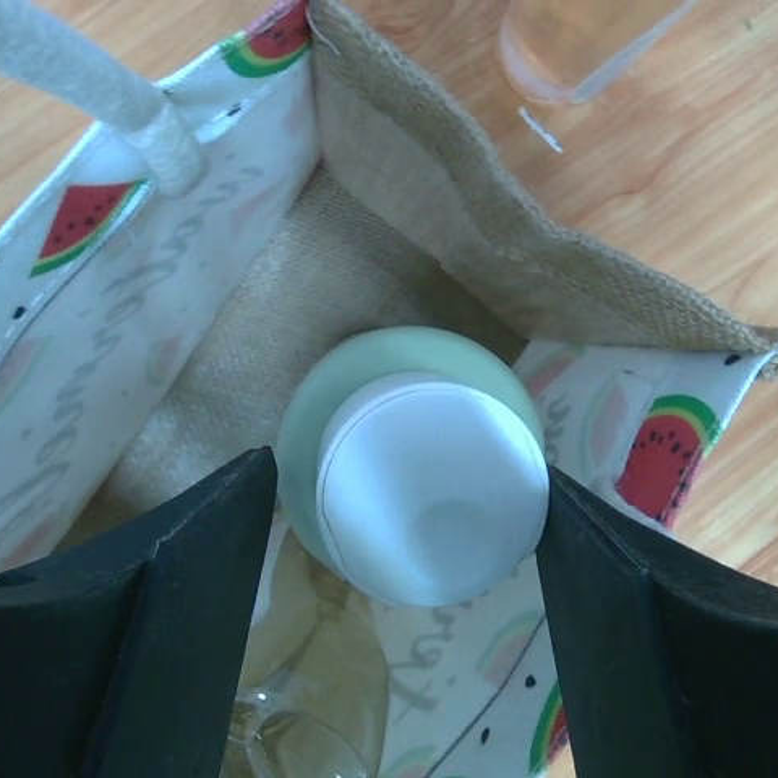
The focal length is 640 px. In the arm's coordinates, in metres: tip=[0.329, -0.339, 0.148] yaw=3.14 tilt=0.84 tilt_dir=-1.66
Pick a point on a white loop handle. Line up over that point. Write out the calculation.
White loop handle: pixel (10, 36)
Where the gripper would land: (400, 473)
Gap right in the picture ≈ -0.057 m
Gap up in the picture ≈ 0.067 m
Picture right, in the arm's axes = (cos(yaw), sin(yaw)) = (cos(3.14), sin(3.14)) = (-1.000, 0.002)
Picture up, in the arm's axes = (-sin(yaw), cos(yaw)) = (-0.002, -1.000)
Move = gap right × picture right + gap up × picture up = -0.057 × (-1.000, 0.002) + 0.067 × (-0.002, -1.000) = (0.057, -0.067) m
Target = tip + move = (0.329, -0.339) + (0.057, -0.067) = (0.386, -0.406) m
Length of the move = √(0.057² + (-0.067)²) = 0.088 m
Lined up already (within 0.02 m)? 0.088 ≥ 0.02, so no
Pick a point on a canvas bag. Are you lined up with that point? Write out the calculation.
Canvas bag: pixel (201, 299)
Where the gripper would land: (400, 473)
Gap right in the picture ≈ -0.068 m
Gap up in the picture ≈ 0.050 m
Picture right, in the arm's axes = (cos(yaw), sin(yaw)) = (cos(3.14), sin(3.14)) = (-1.000, 0.002)
Picture up, in the arm's axes = (-sin(yaw), cos(yaw)) = (-0.002, -1.000)
Move = gap right × picture right + gap up × picture up = -0.068 × (-1.000, 0.002) + 0.050 × (-0.002, -1.000) = (0.068, -0.050) m
Target = tip + move = (0.329, -0.339) + (0.068, -0.050) = (0.397, -0.389) m
Length of the move = √(0.068² + (-0.050)²) = 0.084 m
Lined up (within 0.02 m)? 0.084 ≥ 0.02, so no
